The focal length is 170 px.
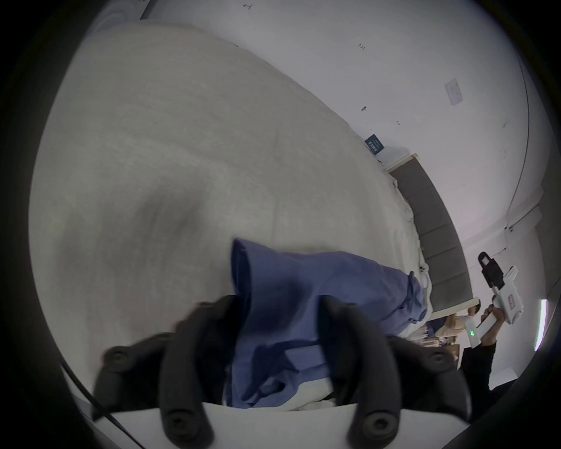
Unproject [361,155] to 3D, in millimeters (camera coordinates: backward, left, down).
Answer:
(-654, -365, -318)

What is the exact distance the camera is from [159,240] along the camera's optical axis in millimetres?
95

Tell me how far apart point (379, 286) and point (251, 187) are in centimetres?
23.9

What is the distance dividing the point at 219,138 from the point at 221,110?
2.54 inches

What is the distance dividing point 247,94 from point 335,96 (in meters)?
0.90

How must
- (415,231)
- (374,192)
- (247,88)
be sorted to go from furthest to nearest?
(415,231)
(374,192)
(247,88)

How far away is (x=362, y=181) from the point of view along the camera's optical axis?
459 mm

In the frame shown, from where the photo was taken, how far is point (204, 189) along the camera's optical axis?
132 mm

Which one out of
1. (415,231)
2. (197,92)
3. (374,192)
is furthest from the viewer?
(415,231)

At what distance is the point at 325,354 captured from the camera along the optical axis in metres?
0.09

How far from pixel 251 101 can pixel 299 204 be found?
0.21 metres

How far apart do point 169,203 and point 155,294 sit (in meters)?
0.07

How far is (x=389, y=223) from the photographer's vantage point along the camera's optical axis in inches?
20.00

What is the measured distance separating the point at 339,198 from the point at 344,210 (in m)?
0.02

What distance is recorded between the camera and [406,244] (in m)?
0.60

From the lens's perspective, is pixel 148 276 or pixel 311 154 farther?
pixel 311 154

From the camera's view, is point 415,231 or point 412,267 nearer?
point 412,267

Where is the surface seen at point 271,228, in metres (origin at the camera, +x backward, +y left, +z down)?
(-0.163, 0.010, 0.004)

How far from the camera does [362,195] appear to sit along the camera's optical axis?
0.40m

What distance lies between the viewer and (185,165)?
0.418 ft

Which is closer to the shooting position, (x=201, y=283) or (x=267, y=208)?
(x=201, y=283)

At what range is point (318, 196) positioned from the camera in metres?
0.25

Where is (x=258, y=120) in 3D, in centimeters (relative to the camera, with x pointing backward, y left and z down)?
(-22.8, 3.6, -16.5)
